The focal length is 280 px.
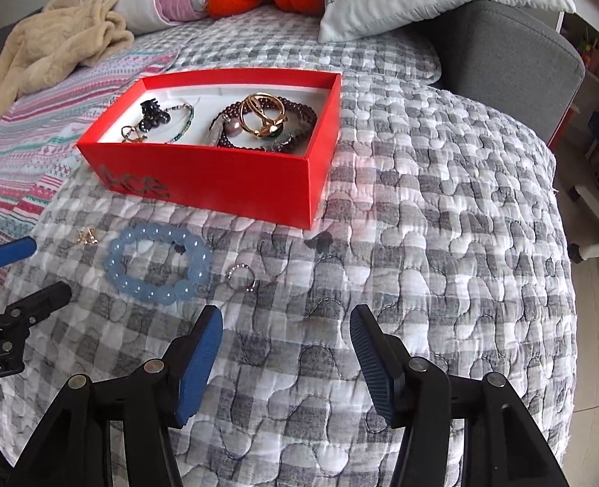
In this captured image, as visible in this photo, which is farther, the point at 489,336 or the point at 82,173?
the point at 82,173

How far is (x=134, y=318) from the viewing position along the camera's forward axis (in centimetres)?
14.1

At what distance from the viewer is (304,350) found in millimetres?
131

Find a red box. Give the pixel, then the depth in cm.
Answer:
(224,178), 14.5 cm

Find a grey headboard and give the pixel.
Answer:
(514, 56)

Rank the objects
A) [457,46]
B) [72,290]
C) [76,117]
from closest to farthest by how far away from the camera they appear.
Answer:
[72,290] → [457,46] → [76,117]

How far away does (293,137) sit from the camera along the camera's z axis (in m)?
0.150

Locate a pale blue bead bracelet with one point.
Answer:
[159,265]

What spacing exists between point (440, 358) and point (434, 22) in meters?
0.524

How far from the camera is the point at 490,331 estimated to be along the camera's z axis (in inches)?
5.02

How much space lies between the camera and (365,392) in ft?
0.385

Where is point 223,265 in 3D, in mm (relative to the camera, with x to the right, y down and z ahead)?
(-44, 13, 158)

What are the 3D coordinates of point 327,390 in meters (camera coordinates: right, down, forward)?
(0.014, 0.070, 0.119)

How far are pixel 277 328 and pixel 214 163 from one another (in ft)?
0.300

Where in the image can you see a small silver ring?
(242, 277)

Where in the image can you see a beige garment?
[56, 42]

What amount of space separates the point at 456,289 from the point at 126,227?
0.734ft

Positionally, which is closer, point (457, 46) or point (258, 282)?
point (258, 282)

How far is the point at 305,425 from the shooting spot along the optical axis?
0.361 feet

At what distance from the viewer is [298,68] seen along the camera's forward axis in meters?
0.284

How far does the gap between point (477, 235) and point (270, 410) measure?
0.536ft

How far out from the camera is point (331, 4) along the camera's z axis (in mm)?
295
